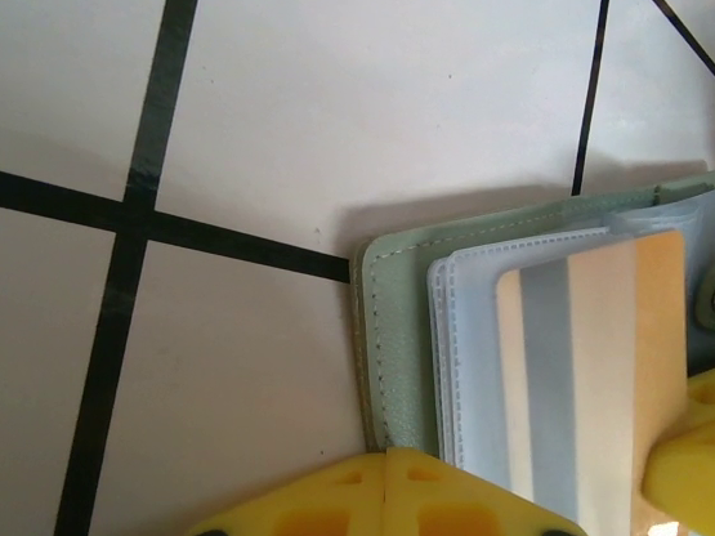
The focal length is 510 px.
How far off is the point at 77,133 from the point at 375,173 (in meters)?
0.045

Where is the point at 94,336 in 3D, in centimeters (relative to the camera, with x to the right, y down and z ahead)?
(-3.3, 0.9, 6.4)

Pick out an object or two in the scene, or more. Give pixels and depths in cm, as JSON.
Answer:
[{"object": "tan-gold credit card", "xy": [611, 362], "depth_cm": 10.9}]

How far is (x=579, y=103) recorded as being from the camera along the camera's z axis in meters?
0.126

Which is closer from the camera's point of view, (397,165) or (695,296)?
(397,165)

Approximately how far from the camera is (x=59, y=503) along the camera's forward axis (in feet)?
0.205

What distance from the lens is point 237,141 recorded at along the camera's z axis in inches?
2.93

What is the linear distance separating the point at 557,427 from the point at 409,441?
3.4 cm

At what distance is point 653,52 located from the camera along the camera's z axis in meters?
0.148

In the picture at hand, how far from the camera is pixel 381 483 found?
7.5cm

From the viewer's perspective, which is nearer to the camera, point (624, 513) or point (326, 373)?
point (326, 373)

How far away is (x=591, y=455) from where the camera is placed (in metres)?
0.109

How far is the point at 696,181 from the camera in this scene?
0.536 ft

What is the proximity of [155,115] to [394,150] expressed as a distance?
0.134ft

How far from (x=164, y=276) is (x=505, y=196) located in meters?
0.073

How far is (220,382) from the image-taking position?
2.92 inches

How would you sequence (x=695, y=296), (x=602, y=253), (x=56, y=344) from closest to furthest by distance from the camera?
(x=56, y=344) < (x=602, y=253) < (x=695, y=296)

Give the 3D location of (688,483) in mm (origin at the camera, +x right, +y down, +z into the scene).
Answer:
(77, 50, 112)
